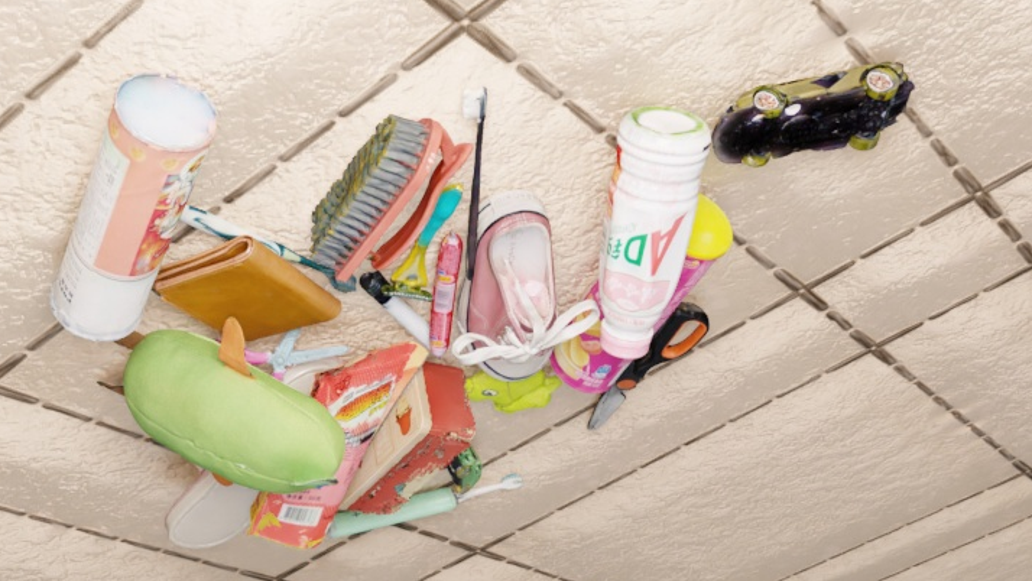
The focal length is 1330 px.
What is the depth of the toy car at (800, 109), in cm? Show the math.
Opposite edges: (710, 138), (909, 98)
Physical size across the line of sight ≈ 15.3 cm
Size in pixels = √((909 - 710)² + (138 - 98)²) = 203 px
Depth = focal length · physical size / size in pixels = 1330 · 15.3 / 203 = 100.2 cm
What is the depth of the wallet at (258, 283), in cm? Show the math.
Opposite edges: (154, 284), (340, 310)
Physical size across the line of sight ≈ 14.9 cm
Size in pixels = √((340 - 154)² + (310 - 284)²) = 188 px
Depth = focal length · physical size / size in pixels = 1330 · 14.9 / 188 = 105.4 cm
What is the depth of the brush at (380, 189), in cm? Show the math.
Opposite edges: (439, 123), (326, 273)
Physical size across the line of sight ≈ 13.8 cm
Size in pixels = √((439 - 326)² + (273 - 123)²) = 188 px
Depth = focal length · physical size / size in pixels = 1330 · 13.8 / 188 = 97.6 cm
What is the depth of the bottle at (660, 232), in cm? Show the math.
Opposite edges: (670, 108), (614, 356)
Physical size across the line of sight ≈ 19.5 cm
Size in pixels = √((670 - 614)² + (356 - 108)²) = 254 px
Depth = focal length · physical size / size in pixels = 1330 · 19.5 / 254 = 102.1 cm
